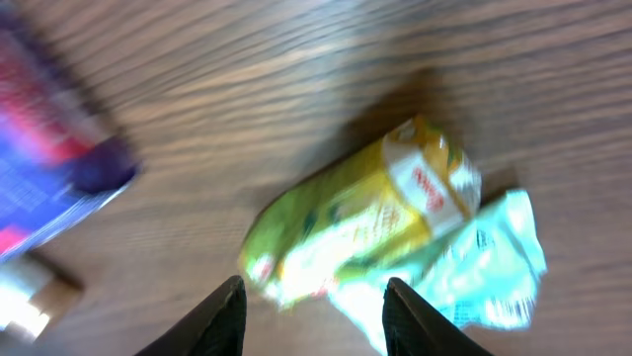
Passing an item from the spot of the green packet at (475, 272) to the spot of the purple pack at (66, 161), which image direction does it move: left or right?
left
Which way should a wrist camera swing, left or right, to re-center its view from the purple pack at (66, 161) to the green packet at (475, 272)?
right
